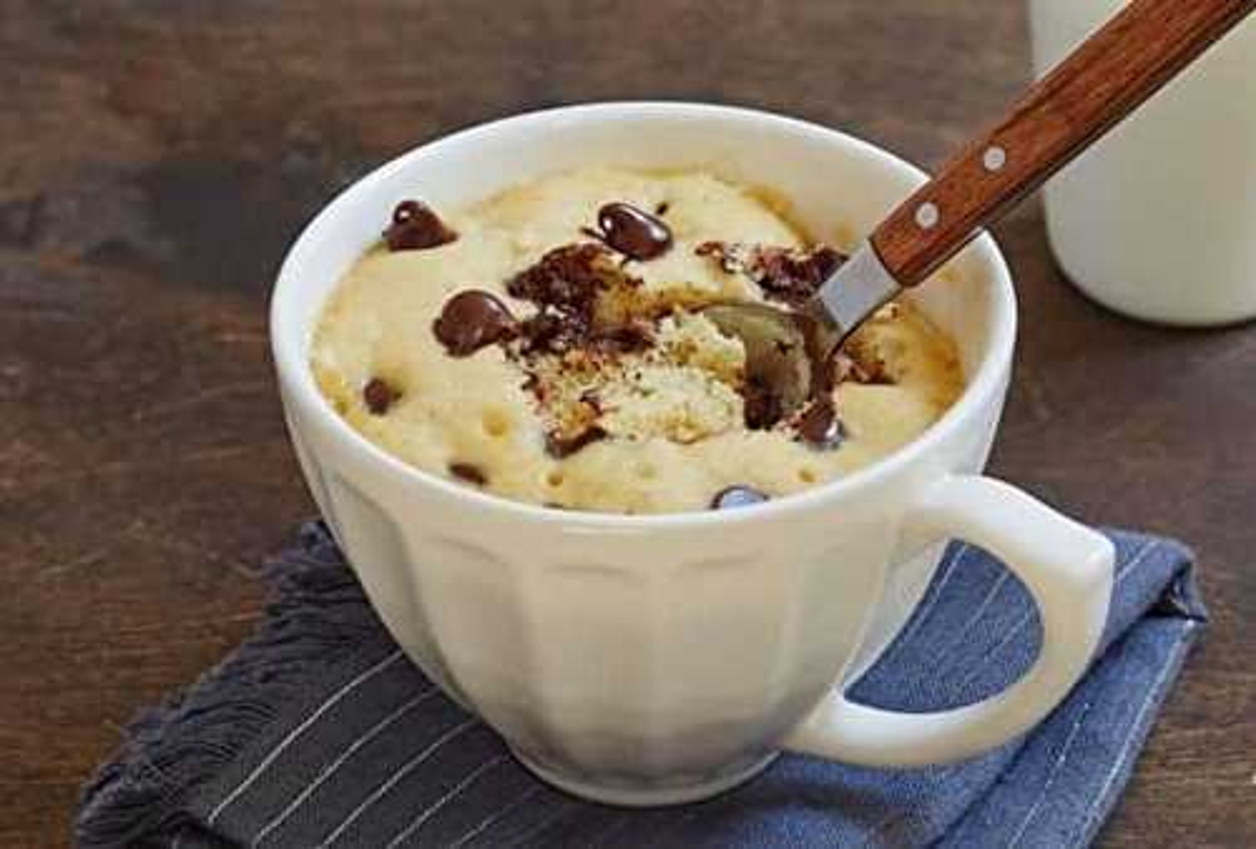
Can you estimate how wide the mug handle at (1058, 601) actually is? about 3.2 centimeters
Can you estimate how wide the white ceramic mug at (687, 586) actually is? about 10.0 centimeters
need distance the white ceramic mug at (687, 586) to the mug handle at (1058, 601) about 5.1 centimeters
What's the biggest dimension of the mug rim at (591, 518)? about 10.6 centimeters
